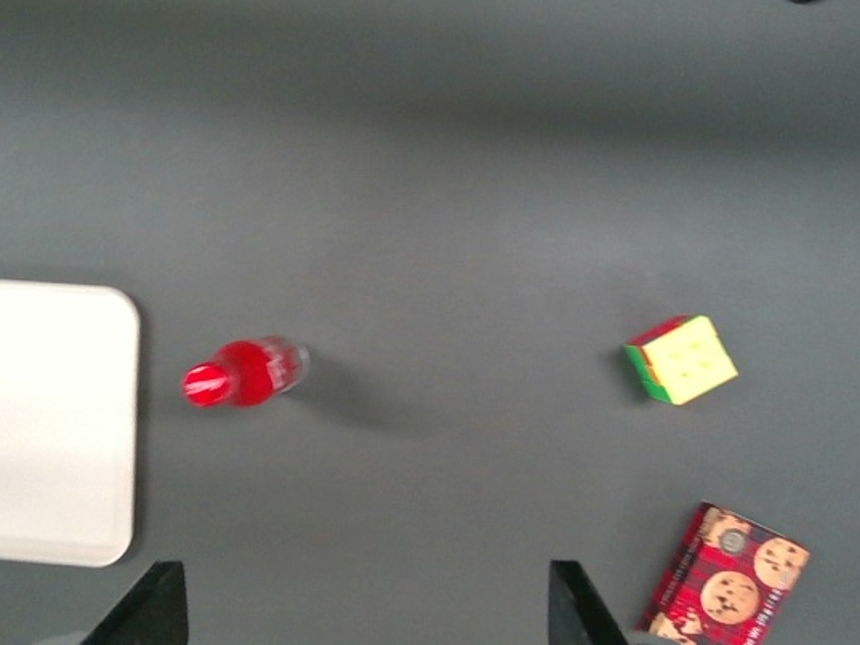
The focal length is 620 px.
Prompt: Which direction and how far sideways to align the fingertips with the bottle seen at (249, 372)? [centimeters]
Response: About 10.0 cm to the left.

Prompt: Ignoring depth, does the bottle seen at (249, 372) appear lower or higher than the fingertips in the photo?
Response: In the photo, the bottle seen at (249, 372) appears higher than the fingertips.

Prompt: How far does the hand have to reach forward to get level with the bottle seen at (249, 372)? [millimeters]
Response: Roughly 290 mm.

